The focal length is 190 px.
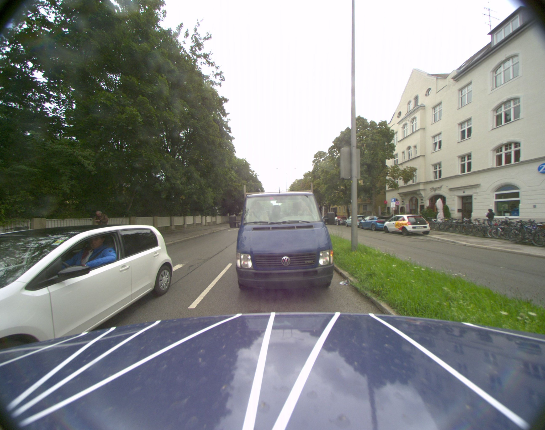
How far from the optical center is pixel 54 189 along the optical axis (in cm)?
893

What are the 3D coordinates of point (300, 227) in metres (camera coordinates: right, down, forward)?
(0.54, 0.22, 3.92)

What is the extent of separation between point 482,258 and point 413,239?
6.04 meters

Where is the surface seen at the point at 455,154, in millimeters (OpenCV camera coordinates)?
(19572, -6811, 20638)

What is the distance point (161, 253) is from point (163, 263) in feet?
0.75

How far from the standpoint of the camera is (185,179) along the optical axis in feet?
47.4

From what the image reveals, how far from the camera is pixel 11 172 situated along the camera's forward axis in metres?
7.31

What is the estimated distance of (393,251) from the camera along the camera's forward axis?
8482 millimetres

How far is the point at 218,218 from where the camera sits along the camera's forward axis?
1411 inches

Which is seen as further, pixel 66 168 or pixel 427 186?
pixel 427 186

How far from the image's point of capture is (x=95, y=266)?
2.74m

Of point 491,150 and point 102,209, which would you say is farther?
point 491,150

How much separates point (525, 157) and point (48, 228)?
31128mm

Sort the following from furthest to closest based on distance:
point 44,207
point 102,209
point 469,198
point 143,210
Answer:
point 469,198 → point 143,210 → point 102,209 → point 44,207

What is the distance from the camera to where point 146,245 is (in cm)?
376

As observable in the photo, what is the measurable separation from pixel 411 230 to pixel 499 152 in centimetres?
1264

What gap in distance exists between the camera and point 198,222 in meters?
26.5

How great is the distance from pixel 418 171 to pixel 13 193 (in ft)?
114

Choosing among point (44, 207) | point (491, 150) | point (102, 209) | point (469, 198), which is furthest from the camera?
point (469, 198)

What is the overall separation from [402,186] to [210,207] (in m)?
30.2

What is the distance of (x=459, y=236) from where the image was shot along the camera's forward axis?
1324 centimetres

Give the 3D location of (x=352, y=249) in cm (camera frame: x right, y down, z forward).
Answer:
(246, 102, 596)

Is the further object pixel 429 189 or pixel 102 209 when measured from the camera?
pixel 429 189
